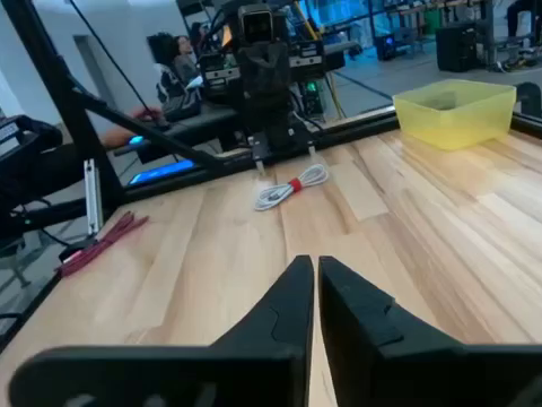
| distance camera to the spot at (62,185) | 2.6ft |
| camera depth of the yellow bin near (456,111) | 1.7ft |
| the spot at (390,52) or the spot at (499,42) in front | the spot at (499,42) |
